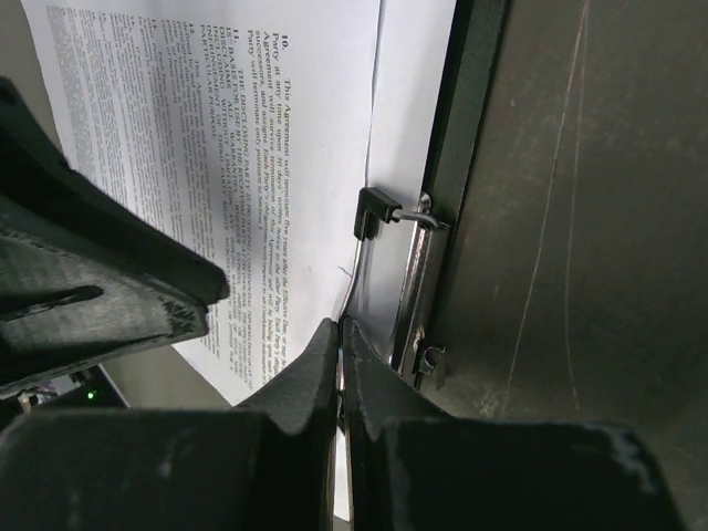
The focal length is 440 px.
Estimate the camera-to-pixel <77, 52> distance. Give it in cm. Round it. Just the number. 22
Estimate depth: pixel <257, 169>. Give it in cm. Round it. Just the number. 14
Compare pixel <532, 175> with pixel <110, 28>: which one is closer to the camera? pixel <532, 175>
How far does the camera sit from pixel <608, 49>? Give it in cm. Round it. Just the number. 7
